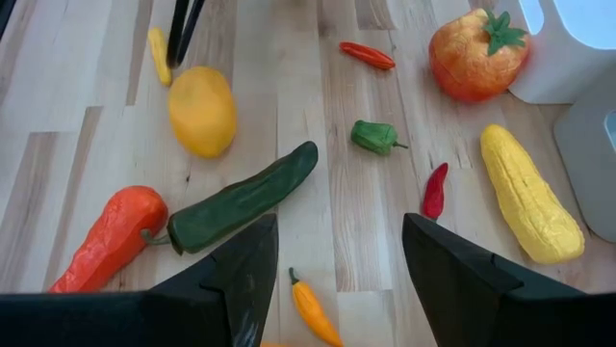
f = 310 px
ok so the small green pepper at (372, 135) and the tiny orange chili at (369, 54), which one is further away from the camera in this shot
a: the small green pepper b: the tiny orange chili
b
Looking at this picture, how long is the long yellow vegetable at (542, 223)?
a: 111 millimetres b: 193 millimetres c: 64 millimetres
a
